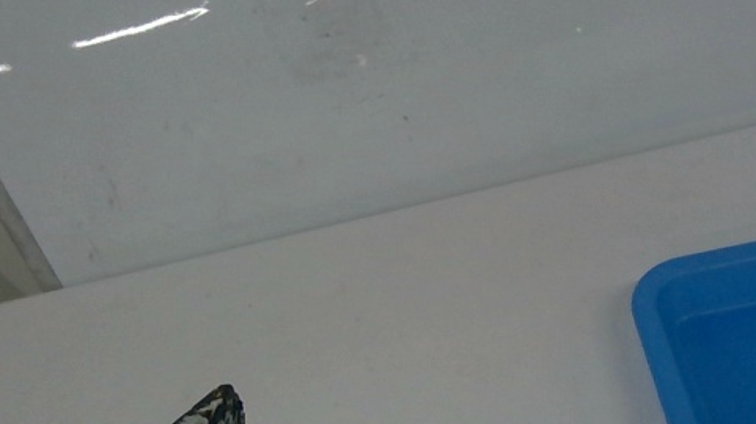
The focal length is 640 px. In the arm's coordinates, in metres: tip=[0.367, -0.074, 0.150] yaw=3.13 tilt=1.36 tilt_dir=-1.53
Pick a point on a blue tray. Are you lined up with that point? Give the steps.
Blue tray: pixel (690, 343)
Going straight down, the gripper lands: below the picture
Error right in the picture ≈ 0.079 m
Error up in the picture ≈ 0.176 m
Picture right, in the arm's axes = (cos(yaw), sin(yaw)) = (cos(3.13), sin(3.13)) = (-1.000, 0.012)
Picture up, in the arm's axes = (-sin(yaw), cos(yaw)) = (-0.012, -1.000)
Move = error right × picture right + error up × picture up = 0.079 × (-1.000, 0.012) + 0.176 × (-0.012, -1.000) = (-0.081, -0.175) m
New position = tip + move = (0.367, -0.074) + (-0.081, -0.175) = (0.286, -0.249) m
Distance to move = √((-0.081)² + (-0.175)²) = 0.193 m
Lined up (within 0.02 m)? 0.193 ≥ 0.02, so no
